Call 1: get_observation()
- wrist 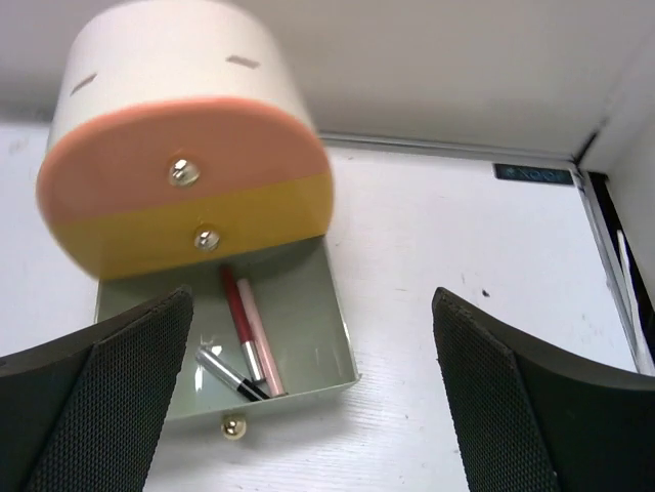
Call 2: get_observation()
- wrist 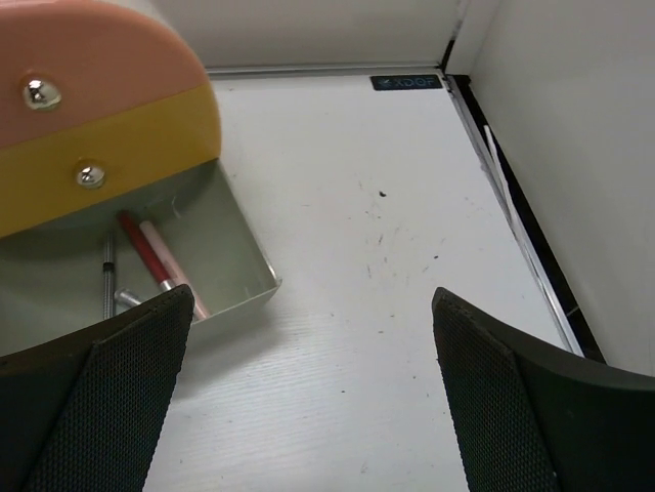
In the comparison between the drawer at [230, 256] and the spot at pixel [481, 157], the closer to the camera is the drawer at [230, 256].
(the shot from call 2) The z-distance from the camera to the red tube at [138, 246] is 39.8 centimeters.
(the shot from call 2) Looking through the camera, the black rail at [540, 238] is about 53.5 centimeters away.
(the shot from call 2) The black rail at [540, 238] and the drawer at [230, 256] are 40.7 centimeters apart.
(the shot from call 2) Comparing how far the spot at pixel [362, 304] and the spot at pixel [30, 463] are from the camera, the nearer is the spot at pixel [30, 463].
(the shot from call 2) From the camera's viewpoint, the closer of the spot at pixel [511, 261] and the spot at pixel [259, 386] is the spot at pixel [259, 386].
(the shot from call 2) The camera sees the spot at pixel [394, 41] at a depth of 62.5 centimeters.
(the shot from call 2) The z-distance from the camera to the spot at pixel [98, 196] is 33.7 centimeters.
